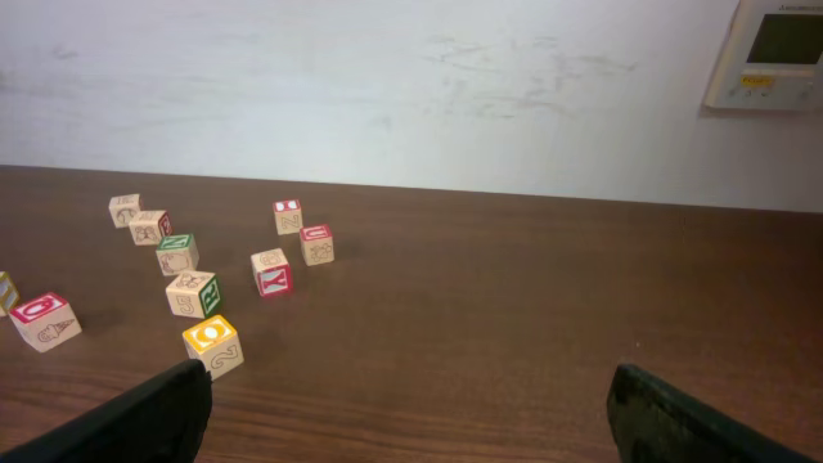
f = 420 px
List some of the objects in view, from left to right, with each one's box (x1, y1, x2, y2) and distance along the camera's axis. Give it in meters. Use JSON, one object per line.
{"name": "wooden alphabet block", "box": [10, 292, 81, 352], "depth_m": 0.325}
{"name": "wooden alphabet block", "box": [109, 194, 143, 229], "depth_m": 0.495}
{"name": "wooden alphabet block", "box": [129, 211, 172, 246], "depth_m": 0.460}
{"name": "wooden alphabet block", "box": [156, 234, 199, 275], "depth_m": 0.413}
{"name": "wooden alphabet block", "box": [166, 270, 221, 319], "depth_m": 0.351}
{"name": "wooden alphabet block", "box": [183, 315, 244, 381], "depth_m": 0.301}
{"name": "wooden alphabet block", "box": [251, 248, 293, 297], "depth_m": 0.386}
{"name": "wooden alphabet block", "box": [273, 199, 302, 235], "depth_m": 0.492}
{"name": "wooden alphabet block", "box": [300, 225, 334, 266], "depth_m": 0.435}
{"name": "white wall thermostat", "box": [705, 0, 823, 111], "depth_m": 0.491}

